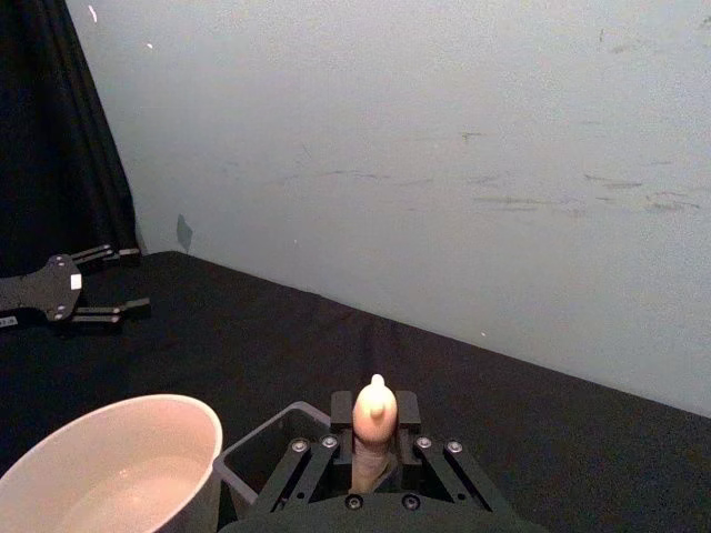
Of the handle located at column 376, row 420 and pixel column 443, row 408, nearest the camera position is the handle located at column 376, row 420.
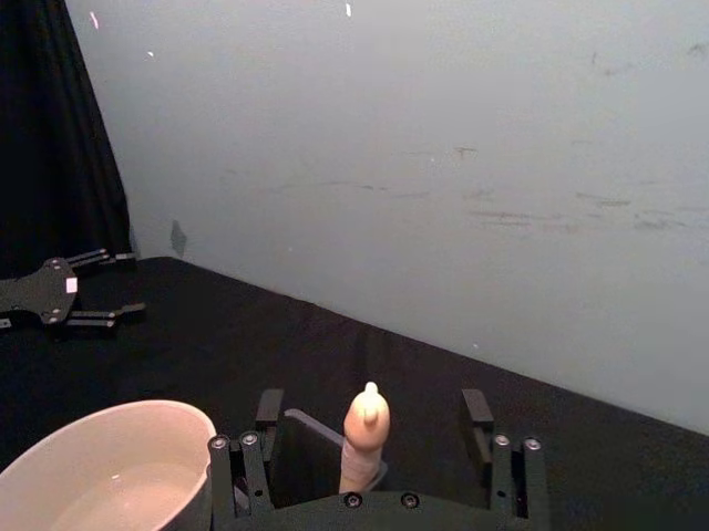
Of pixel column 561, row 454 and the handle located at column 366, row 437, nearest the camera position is the handle located at column 366, row 437.
